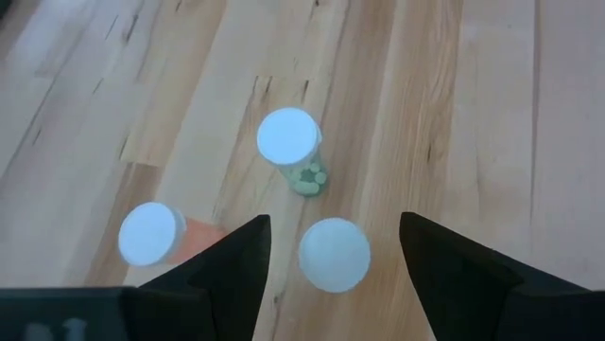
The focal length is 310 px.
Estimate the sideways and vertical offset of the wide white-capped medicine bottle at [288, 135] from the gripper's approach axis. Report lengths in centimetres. Left 1.7 centimetres, then up 2.6 centimetres
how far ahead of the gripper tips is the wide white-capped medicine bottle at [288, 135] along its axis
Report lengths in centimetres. Approx. 3.0 centimetres
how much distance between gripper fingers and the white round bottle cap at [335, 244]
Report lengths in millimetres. Approx. 7 millimetres
